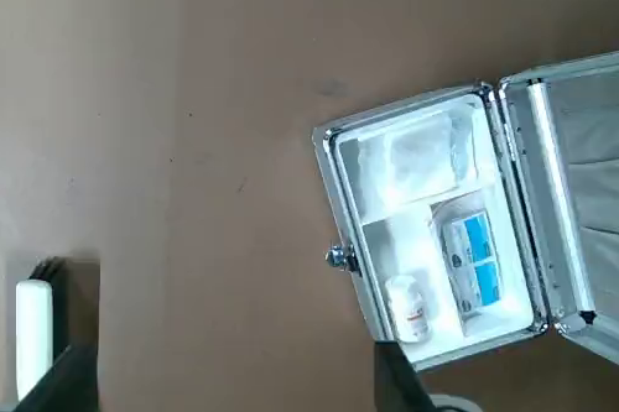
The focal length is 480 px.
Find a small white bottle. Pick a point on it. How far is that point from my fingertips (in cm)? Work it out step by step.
Where the fingertips would meet: at (239, 346), depth ≈ 15.6 cm
Small white bottle: at (405, 300), depth ≈ 46.4 cm
Ahead = object depth - fingertip depth = 46.4 - 15.6 = 30.8 cm
Right of the fingertips ≈ 14.4 cm
Down from the fingertips ≈ 6.3 cm
Distance = √(ahead² + right² + down²) = √(30.8² + 14.4² + 6.3²) = 34.6 cm
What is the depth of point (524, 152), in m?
0.433
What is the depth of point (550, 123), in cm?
41.6
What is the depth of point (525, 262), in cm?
45.7
